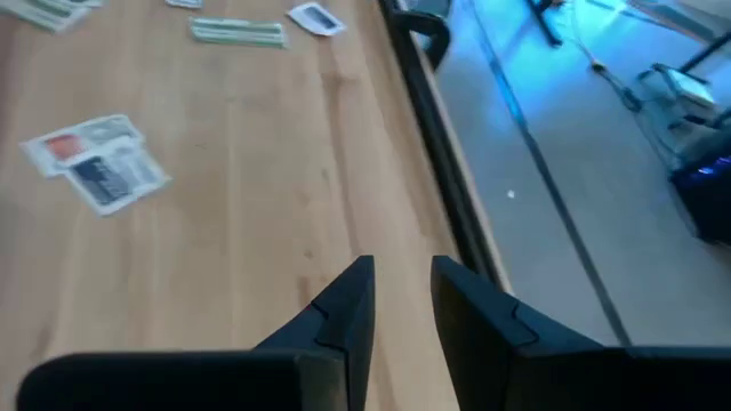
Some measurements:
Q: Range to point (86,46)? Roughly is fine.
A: 29 cm.
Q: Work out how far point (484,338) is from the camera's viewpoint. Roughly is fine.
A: 7 cm.
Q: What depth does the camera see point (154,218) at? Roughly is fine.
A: 25 cm.
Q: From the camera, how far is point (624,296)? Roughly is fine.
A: 166 cm.
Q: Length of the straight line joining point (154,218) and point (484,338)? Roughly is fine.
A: 25 cm.
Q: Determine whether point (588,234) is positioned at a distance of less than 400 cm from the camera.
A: Yes.
